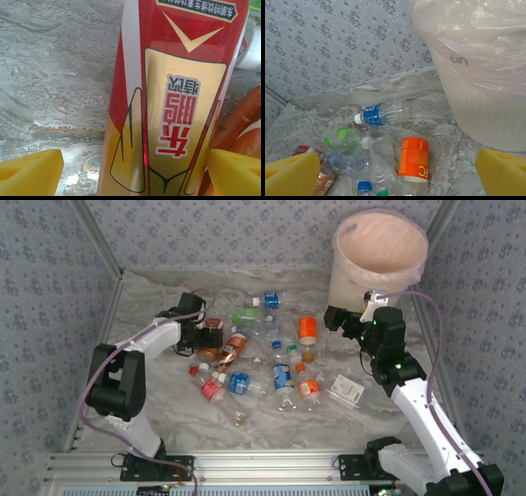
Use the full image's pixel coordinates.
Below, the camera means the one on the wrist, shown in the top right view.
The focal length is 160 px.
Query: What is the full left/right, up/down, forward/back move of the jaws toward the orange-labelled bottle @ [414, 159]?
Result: right by 3.4cm, then down by 16.5cm, then forward by 15.7cm
